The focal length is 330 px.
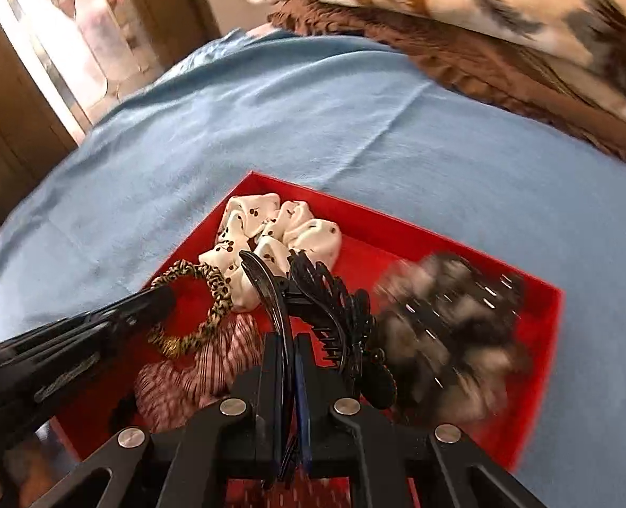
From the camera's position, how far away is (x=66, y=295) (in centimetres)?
24.0

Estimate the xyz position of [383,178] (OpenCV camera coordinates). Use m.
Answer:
(0.062, -0.065, 0.271)

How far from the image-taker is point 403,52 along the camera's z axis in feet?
1.20

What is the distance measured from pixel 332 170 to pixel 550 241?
0.655 feet

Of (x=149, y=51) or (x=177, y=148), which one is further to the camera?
(x=149, y=51)

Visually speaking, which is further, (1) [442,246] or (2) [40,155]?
(2) [40,155]

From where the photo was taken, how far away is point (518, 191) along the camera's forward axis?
0.797 feet

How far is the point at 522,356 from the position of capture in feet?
0.47

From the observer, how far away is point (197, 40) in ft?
2.77

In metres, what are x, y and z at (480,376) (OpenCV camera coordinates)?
(0.082, 0.058, 0.134)

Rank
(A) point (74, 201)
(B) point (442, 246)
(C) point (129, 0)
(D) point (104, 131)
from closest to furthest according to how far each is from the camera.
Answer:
(B) point (442, 246)
(A) point (74, 201)
(D) point (104, 131)
(C) point (129, 0)

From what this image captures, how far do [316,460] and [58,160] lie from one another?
3.146ft

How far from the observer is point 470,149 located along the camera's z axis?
282 mm

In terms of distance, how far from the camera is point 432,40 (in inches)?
13.75

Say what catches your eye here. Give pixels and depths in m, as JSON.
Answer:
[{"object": "red rectangular tray", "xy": [544, 315], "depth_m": 0.161}]

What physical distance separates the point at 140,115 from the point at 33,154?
475 millimetres

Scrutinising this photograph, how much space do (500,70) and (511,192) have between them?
0.19 m

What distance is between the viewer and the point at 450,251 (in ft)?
0.56
